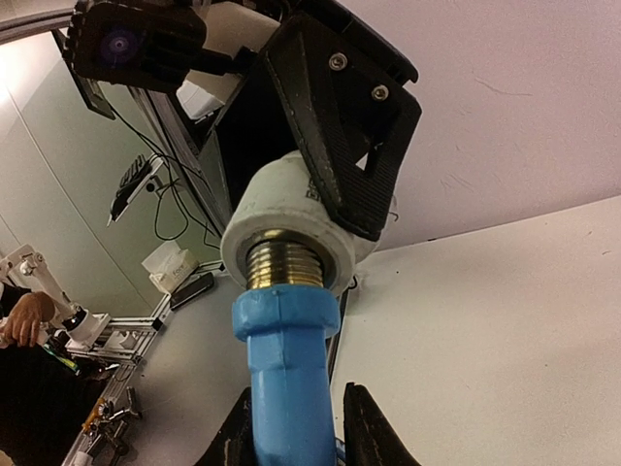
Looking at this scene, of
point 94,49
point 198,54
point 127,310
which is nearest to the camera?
point 94,49

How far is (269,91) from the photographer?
0.125 metres

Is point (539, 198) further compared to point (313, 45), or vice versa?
point (539, 198)

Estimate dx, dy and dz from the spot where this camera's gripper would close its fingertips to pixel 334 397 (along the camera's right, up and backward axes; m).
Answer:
(0.045, -0.202, -0.379)

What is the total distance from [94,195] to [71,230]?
0.406 metres

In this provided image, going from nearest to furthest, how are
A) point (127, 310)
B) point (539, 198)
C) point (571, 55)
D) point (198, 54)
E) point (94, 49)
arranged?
point (94, 49), point (198, 54), point (571, 55), point (539, 198), point (127, 310)

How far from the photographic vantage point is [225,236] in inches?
3.33

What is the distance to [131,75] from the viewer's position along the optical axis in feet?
0.352

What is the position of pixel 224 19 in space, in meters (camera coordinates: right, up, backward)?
(-0.033, 0.088, -0.116)

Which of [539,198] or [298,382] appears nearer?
[298,382]

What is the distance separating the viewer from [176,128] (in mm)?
692

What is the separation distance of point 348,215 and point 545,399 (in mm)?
439

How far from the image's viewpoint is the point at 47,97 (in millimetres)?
1152

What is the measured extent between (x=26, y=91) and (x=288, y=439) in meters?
1.908

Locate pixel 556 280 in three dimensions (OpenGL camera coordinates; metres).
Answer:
(0.424, -0.078, -0.447)

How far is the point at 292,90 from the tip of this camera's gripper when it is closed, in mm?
95

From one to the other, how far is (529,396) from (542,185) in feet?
1.426

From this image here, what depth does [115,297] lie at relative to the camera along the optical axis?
6.122 feet

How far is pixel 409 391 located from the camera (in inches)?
16.82

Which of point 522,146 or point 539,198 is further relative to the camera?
point 539,198

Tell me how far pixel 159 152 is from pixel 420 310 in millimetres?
661

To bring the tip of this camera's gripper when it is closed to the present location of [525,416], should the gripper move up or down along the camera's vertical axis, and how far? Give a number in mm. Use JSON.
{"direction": "down", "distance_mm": 179}

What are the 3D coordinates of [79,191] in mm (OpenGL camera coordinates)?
(-1144, 212, -1434)

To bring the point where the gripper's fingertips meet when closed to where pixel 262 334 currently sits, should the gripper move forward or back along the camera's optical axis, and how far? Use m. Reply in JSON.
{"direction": "back", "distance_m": 0.019}

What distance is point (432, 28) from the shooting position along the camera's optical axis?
1.525ft

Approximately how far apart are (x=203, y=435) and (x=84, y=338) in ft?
2.033

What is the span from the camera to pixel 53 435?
0.593m
